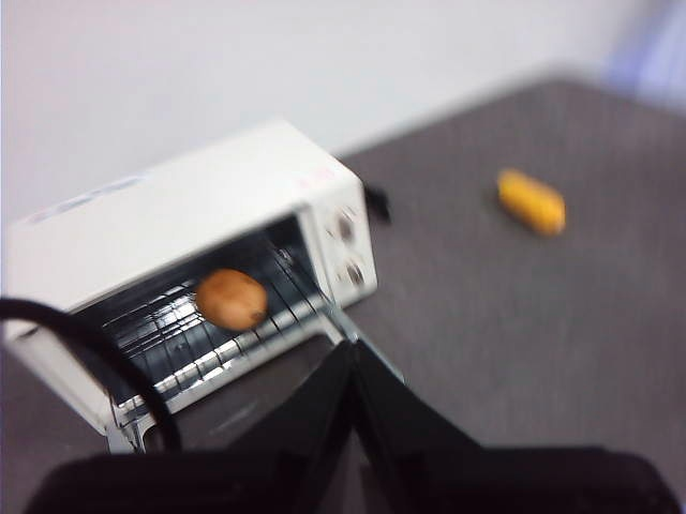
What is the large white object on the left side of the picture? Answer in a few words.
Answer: A small toaster oven
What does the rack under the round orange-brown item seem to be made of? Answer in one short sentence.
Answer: It seems to be made of metal wire.
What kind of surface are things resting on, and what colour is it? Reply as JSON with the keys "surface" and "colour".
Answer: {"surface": "flat tabletop", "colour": "dark grey"}
what depth is the point seen at (232, 300) at
(in cm) Number only.
Answer: 51.9
